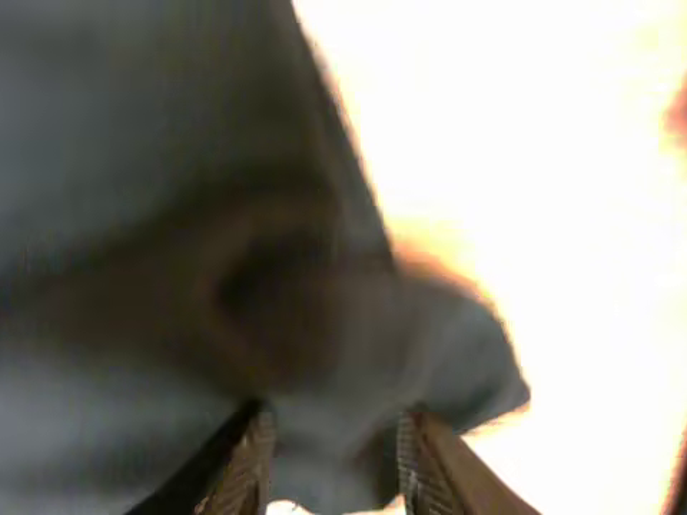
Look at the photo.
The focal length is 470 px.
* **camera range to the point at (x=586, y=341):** 0.191 m
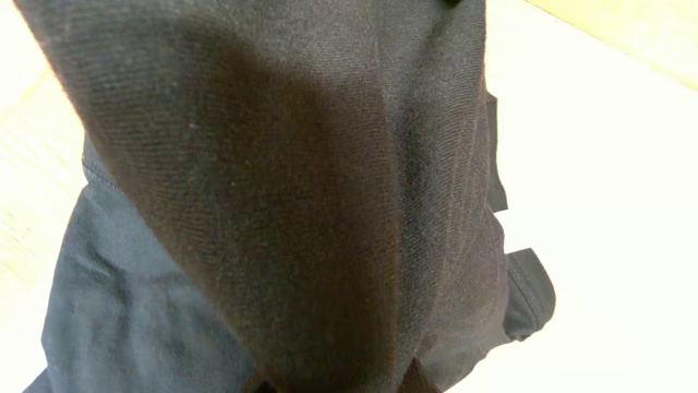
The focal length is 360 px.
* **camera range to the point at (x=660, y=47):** 0.329 m
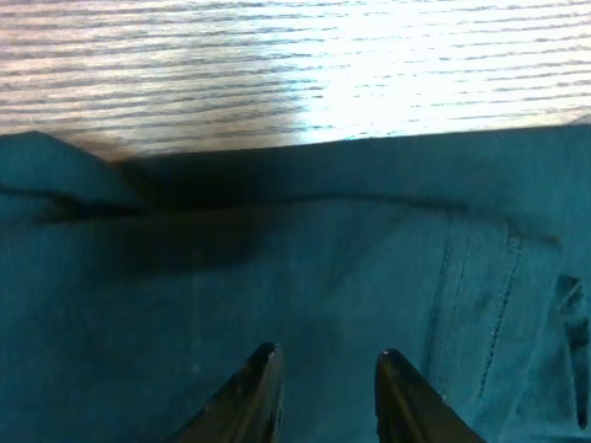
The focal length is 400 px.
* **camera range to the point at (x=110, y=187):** 0.155 m
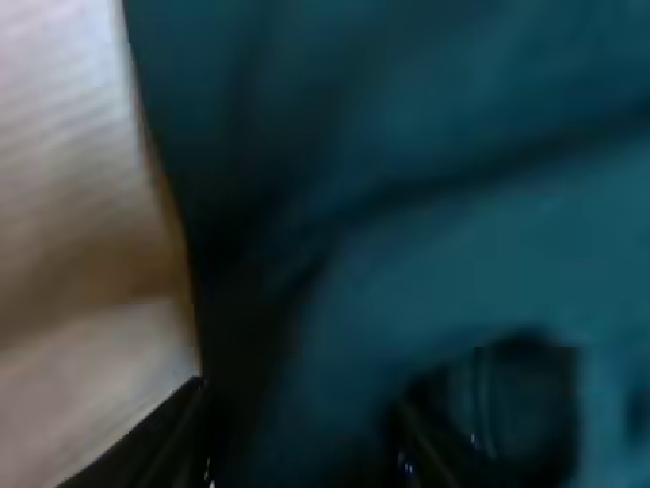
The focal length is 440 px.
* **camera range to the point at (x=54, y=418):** 0.120 m
